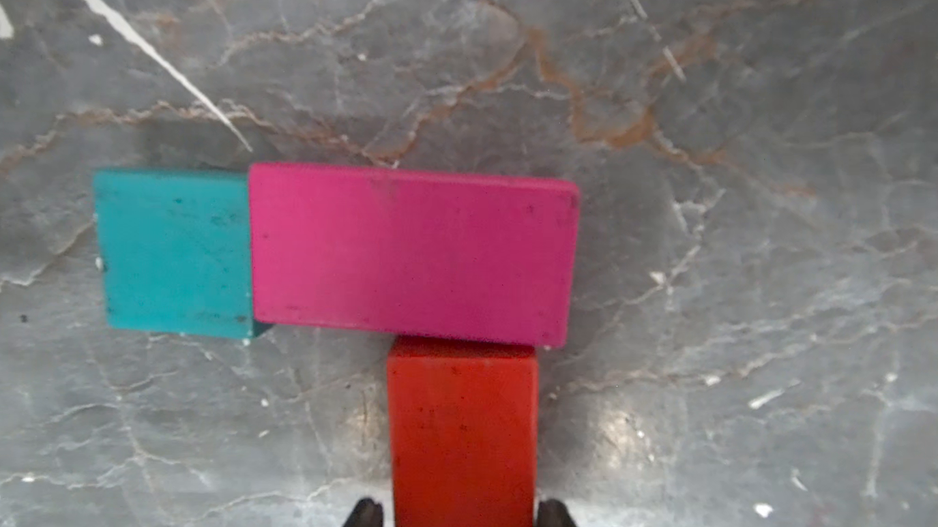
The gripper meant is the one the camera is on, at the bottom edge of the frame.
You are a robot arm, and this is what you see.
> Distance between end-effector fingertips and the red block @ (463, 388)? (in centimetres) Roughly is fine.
3 cm
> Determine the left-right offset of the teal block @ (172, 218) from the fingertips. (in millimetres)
Left by 57 mm
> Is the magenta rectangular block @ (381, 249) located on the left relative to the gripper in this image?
Yes
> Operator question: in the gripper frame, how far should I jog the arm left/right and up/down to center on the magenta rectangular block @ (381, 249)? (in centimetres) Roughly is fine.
Left by 2 cm, then up by 5 cm
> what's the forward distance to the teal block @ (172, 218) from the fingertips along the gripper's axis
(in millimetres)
17 mm
